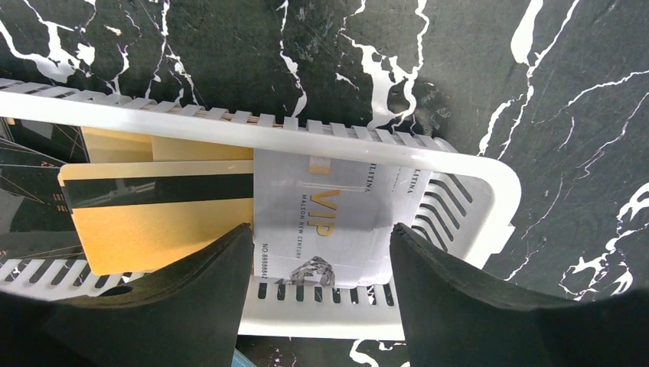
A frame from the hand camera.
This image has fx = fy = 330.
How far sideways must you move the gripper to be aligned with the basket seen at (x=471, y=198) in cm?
6.3 centimetres to the right
